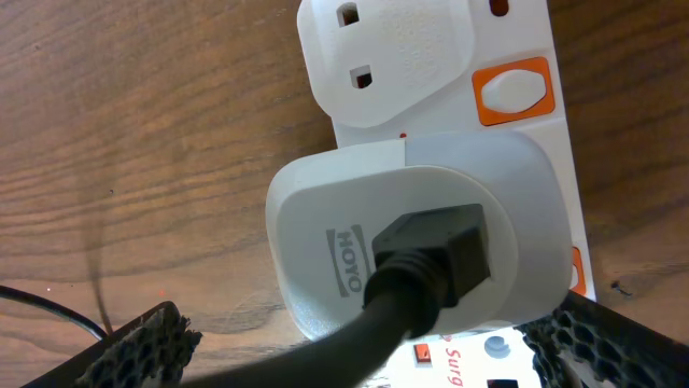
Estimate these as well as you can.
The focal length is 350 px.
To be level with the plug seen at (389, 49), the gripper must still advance 33 millimeters.
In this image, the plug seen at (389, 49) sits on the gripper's right.
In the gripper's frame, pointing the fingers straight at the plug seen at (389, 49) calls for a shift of 13 millimeters to the right and 67 millimeters up.
